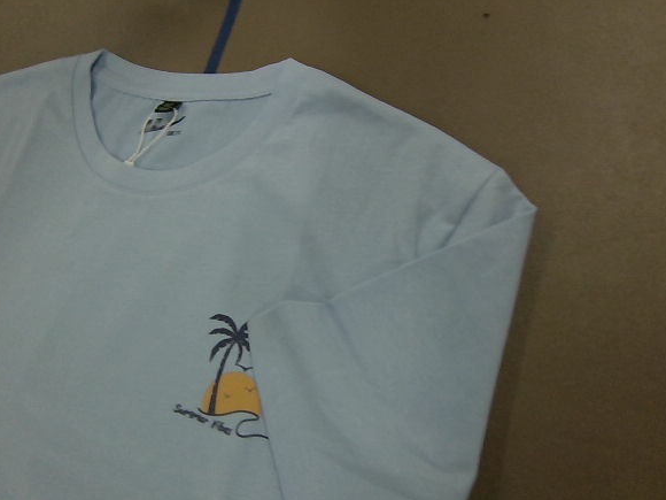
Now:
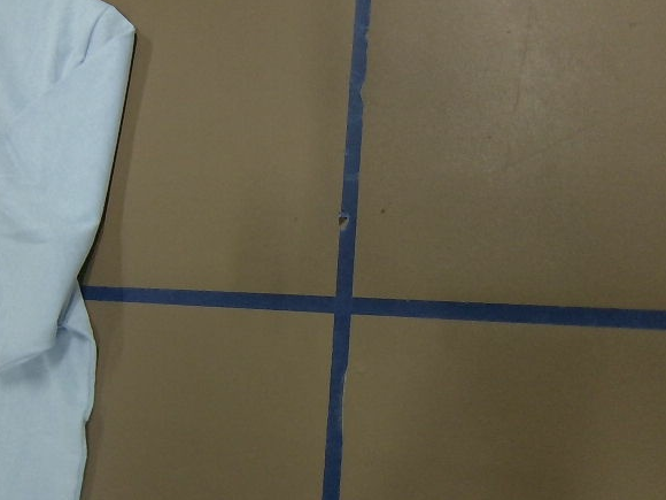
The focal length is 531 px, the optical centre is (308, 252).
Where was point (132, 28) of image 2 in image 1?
[534, 207]
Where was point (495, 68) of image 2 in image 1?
out of view
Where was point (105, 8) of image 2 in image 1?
[493, 171]
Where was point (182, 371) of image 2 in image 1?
out of view
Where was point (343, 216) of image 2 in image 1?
out of view
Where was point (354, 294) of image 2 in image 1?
out of view
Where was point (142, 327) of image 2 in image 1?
out of view
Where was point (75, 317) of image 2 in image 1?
out of view
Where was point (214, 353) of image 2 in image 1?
out of view
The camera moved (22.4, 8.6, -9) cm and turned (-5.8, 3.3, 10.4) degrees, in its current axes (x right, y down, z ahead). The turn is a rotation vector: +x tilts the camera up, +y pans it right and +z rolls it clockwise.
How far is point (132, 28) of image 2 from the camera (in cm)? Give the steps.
In image 1: (534, 207)
Lens distortion: small
Without the rotation = (534, 207) rotated by (5.8, -3.3, -10.4) degrees = (486, 117)
Shift in x = 486 - 132 = 354 px
Pixels from centre = 486 - 308 = 178 px
Depth = (focal length × move right - pixels from centre × move ahead) / shift = (531 × 22.4 - 178 × (-9)) / 354 = (11894.4 - (-1602)) / 354 = 13496.4 / 354 = 38.1 cm
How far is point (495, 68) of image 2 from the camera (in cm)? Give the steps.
In image 1: out of view, so can't triangulate
Depth by eye ≈ 31.2 cm
